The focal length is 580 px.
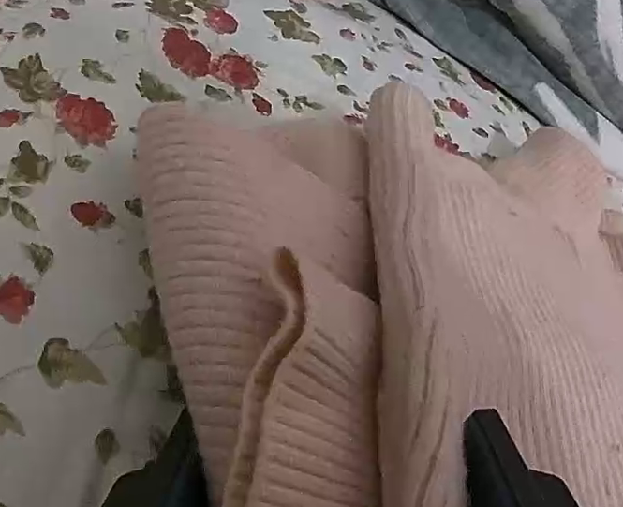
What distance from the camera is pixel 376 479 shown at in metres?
0.10

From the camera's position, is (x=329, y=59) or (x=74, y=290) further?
(x=329, y=59)

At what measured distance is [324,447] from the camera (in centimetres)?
9.3

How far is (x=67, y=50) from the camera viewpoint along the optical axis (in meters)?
0.17

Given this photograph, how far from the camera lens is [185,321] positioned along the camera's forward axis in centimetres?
10.4

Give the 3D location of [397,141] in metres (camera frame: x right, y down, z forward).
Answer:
(0.024, -0.031, 0.157)

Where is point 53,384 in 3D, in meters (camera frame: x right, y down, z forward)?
(-0.052, 0.026, 0.106)

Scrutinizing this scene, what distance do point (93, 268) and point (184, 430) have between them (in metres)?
0.05

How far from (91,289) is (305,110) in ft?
0.40

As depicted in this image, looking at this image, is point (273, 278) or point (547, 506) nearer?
point (547, 506)

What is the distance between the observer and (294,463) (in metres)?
0.09

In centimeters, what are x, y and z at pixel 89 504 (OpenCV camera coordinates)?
(-4.3, 4.7, 9.6)

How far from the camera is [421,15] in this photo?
299mm

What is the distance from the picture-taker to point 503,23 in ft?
0.99

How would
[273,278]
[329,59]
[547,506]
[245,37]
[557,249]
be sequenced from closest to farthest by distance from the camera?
[547,506] → [273,278] → [557,249] → [245,37] → [329,59]

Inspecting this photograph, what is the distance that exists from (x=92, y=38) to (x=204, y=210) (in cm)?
10.1

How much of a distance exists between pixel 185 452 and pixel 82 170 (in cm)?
8.3

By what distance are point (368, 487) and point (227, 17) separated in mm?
198

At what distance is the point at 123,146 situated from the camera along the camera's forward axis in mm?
156

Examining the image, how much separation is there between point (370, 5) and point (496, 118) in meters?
0.10

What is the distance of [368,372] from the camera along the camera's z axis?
106 mm

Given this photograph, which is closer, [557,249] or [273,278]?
[273,278]

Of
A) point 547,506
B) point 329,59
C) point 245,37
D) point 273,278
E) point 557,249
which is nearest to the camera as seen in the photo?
point 547,506
